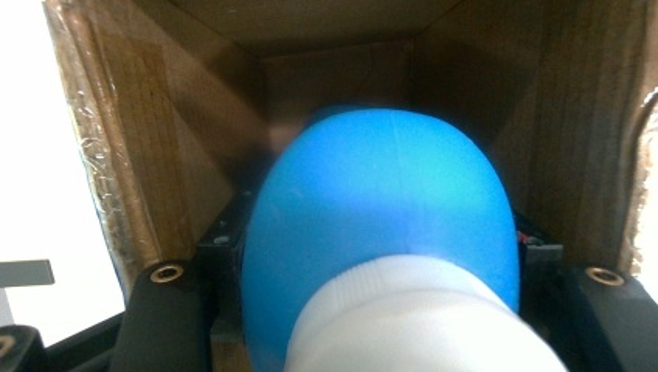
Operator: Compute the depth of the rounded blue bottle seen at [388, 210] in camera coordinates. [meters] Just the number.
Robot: 0.066
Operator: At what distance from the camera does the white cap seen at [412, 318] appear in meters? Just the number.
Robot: 0.047
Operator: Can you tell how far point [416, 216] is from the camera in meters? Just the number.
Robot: 0.066
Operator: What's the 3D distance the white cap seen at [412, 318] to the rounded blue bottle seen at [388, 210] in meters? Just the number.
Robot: 0.023
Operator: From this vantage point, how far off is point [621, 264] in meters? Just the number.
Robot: 0.071
